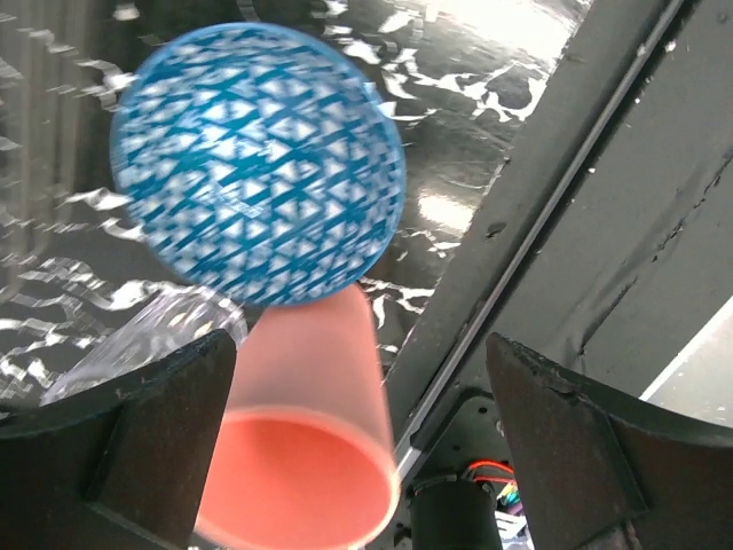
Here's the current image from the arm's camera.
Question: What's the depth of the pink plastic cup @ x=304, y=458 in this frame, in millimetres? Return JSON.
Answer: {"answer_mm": 216}

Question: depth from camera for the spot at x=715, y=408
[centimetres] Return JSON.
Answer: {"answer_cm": 31.1}

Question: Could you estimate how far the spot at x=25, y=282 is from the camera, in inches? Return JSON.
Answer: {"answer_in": 10.9}

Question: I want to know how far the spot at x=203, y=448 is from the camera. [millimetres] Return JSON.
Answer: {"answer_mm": 118}

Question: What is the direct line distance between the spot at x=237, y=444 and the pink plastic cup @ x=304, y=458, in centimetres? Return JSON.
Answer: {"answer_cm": 3.4}

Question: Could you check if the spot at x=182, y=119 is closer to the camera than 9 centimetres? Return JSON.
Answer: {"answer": false}

